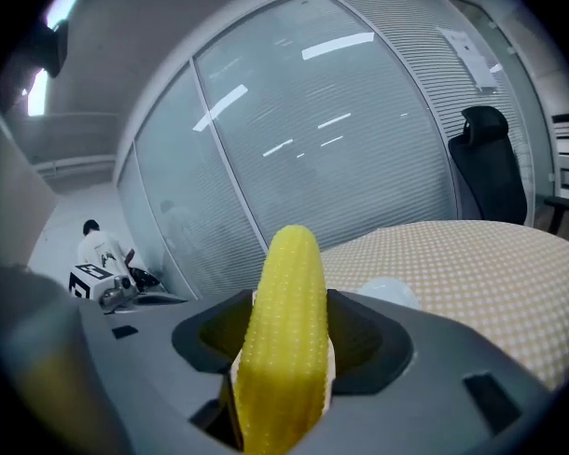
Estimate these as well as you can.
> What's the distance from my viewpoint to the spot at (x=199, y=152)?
0.746 meters.
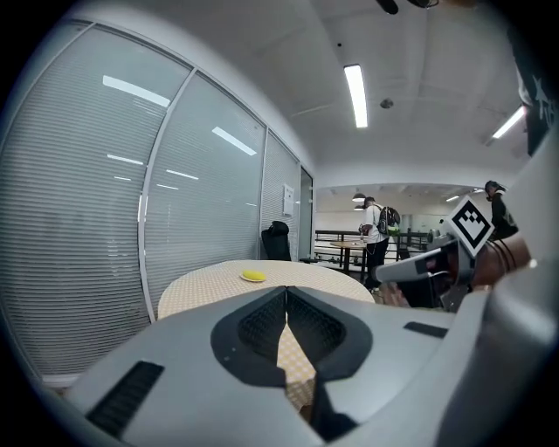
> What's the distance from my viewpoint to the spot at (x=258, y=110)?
1.357 meters.
